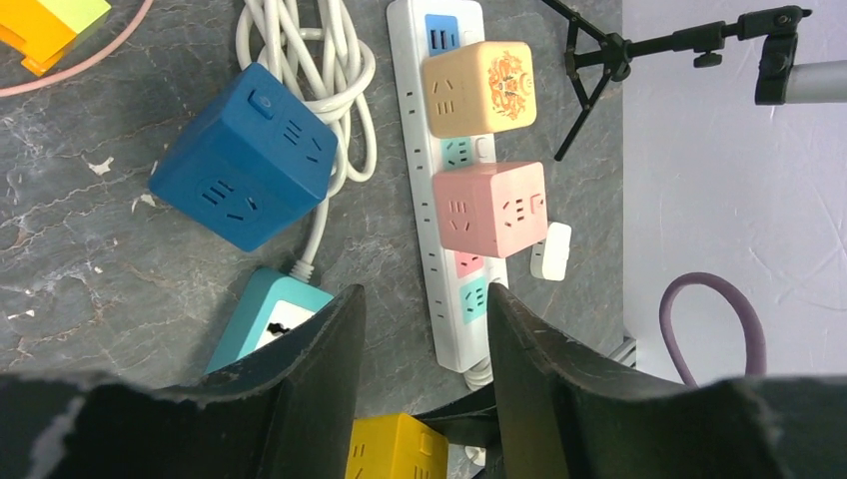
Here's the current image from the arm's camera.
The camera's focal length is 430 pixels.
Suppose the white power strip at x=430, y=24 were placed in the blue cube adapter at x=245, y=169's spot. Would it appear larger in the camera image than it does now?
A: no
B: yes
B
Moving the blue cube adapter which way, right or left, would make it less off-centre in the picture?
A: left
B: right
B
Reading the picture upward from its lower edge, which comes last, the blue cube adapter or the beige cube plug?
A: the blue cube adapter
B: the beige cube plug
B
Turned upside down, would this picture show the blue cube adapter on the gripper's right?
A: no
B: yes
B
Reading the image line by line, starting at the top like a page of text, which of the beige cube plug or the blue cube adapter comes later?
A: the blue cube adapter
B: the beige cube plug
A
